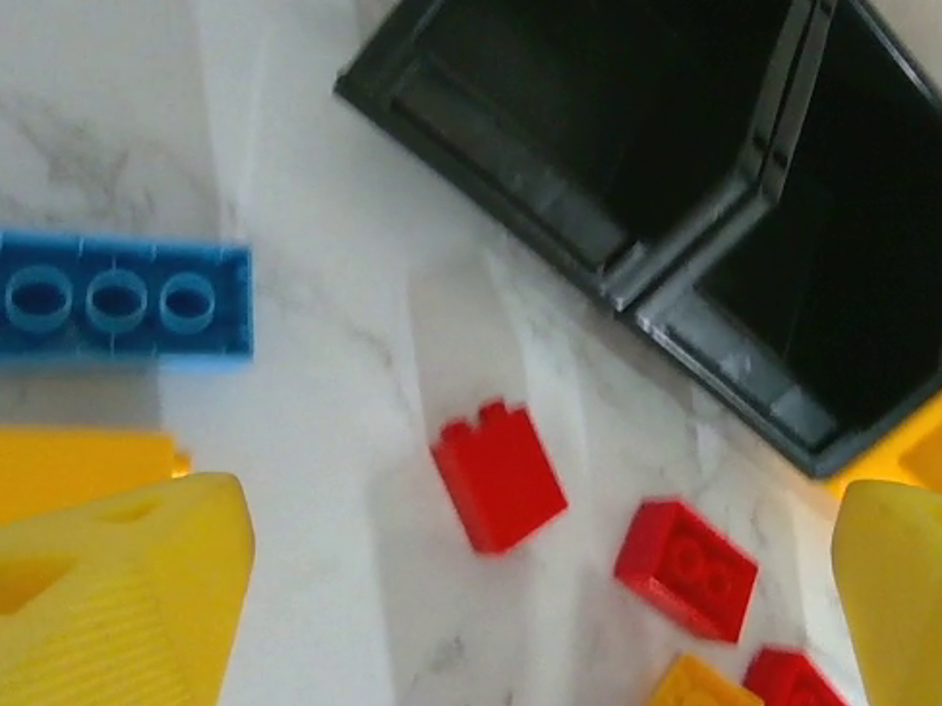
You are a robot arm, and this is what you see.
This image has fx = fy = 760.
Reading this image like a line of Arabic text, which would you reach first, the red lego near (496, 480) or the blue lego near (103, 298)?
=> The red lego
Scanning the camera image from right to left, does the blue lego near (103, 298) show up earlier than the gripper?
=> No
